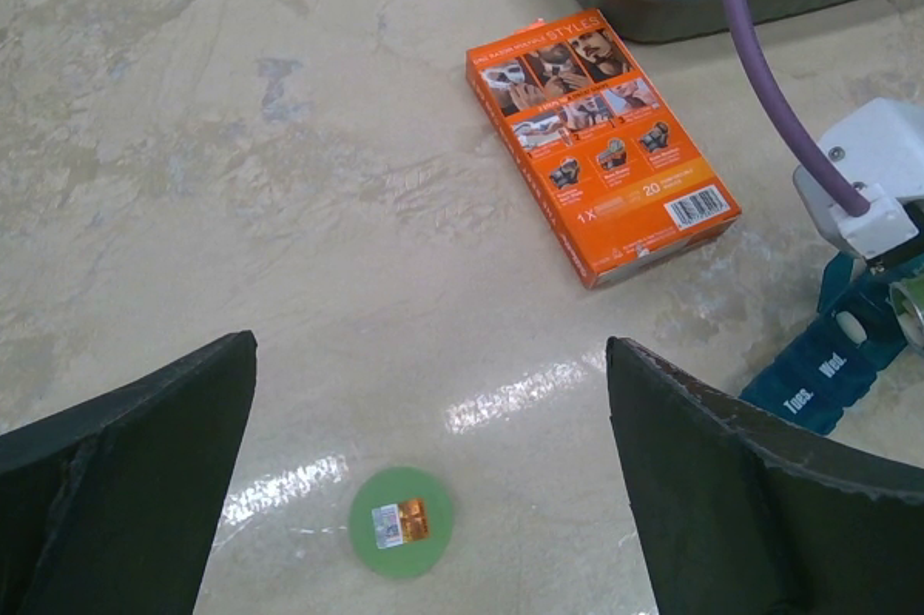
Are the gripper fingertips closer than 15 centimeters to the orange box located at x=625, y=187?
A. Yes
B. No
B
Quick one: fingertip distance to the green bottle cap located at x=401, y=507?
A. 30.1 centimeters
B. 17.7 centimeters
B
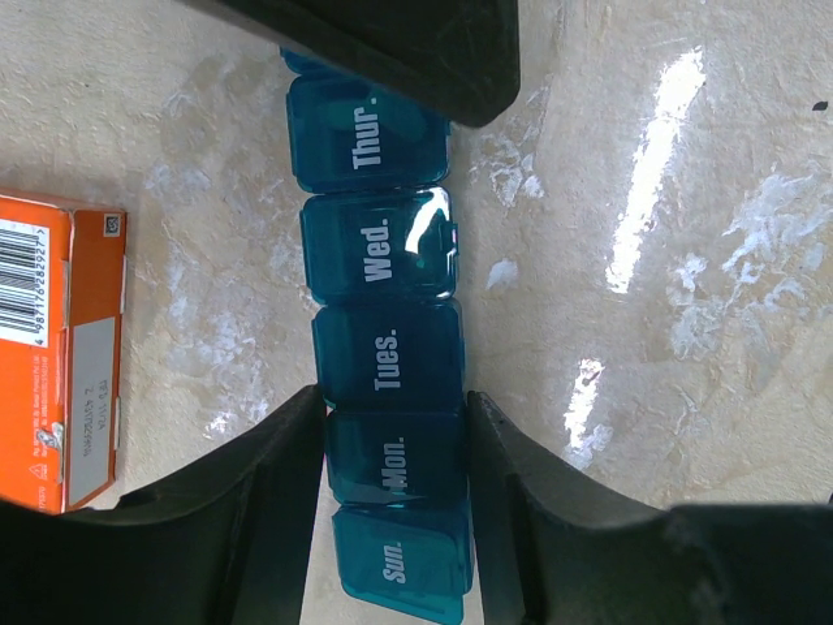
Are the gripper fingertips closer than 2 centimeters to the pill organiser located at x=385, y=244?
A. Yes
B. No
B
